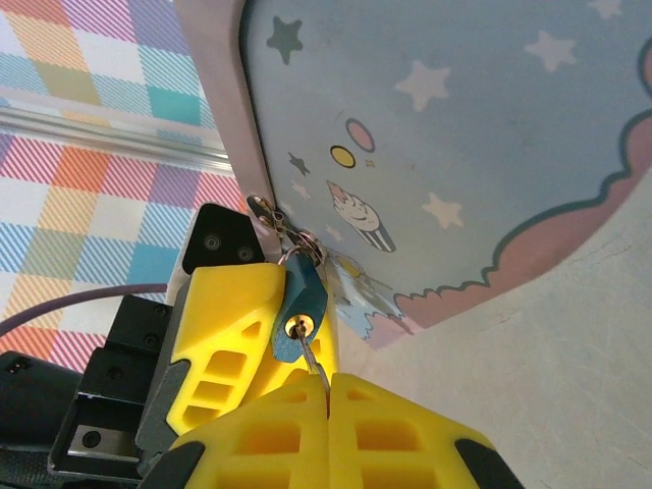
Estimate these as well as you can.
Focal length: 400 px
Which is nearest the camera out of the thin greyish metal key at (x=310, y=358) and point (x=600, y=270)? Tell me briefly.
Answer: Should be the thin greyish metal key at (x=310, y=358).
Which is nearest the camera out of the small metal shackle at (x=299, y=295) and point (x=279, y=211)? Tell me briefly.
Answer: Should be the small metal shackle at (x=299, y=295).
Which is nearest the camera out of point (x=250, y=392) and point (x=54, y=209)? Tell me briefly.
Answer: Should be point (x=250, y=392).
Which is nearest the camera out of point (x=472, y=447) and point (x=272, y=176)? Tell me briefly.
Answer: Should be point (x=472, y=447).
